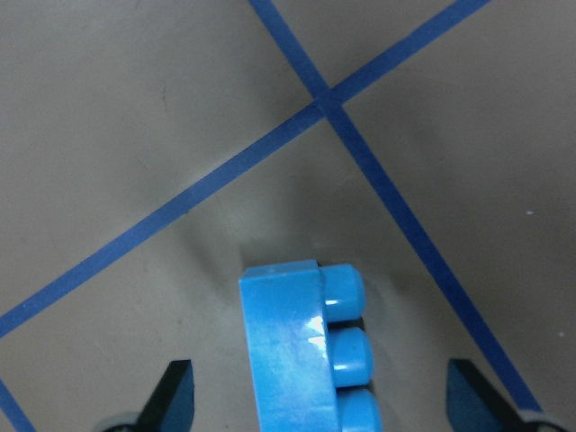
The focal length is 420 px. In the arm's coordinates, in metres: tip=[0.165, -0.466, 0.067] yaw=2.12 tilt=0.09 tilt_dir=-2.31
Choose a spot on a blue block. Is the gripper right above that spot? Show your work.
Blue block: at (307, 364)
Spot straight below the gripper: (319, 340)
Gap right in the image ≈ -0.006 m
Gap up in the image ≈ -0.012 m
Image right, in the arm's axes = (cos(yaw), sin(yaw)) = (cos(2.12), sin(2.12)) = (-0.522, 0.853)
Image up, in the arm's axes = (-sin(yaw), cos(yaw)) = (-0.853, -0.522)
Move = gap right × image right + gap up × image up = -0.006 × (-0.522, 0.853) + (-0.012) × (-0.853, -0.522) = (0.013, 0.001) m
New position = tip + move = (0.165, -0.466) + (0.013, 0.001) = (0.178, -0.465) m
Distance to move = √(0.013² + 0.001²) = 0.013 m
Lined up (within 0.02 m)? 0.013 < 0.02, so yes
